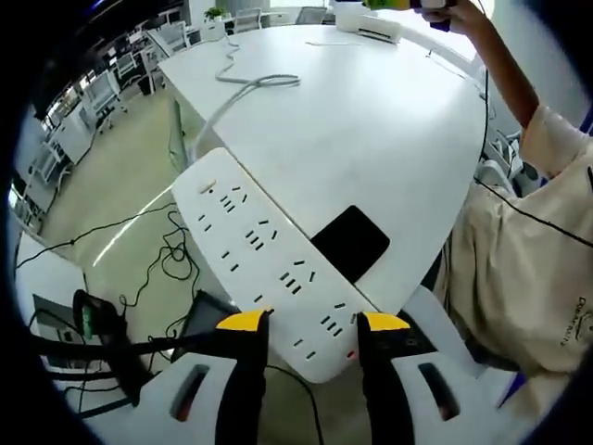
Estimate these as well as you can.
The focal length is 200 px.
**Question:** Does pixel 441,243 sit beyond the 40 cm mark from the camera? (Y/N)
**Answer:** N

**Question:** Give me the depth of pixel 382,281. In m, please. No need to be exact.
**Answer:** Pixel 382,281 sits about 0.15 m away.

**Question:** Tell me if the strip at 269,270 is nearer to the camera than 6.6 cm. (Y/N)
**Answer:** N

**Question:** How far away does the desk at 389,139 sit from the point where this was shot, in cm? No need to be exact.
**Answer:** It's 22 cm away.

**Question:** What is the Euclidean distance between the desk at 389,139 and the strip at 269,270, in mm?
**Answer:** Roughly 216 mm in a straight line.

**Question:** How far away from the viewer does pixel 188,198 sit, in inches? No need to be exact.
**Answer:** Pixel 188,198 sits about 6 in away.

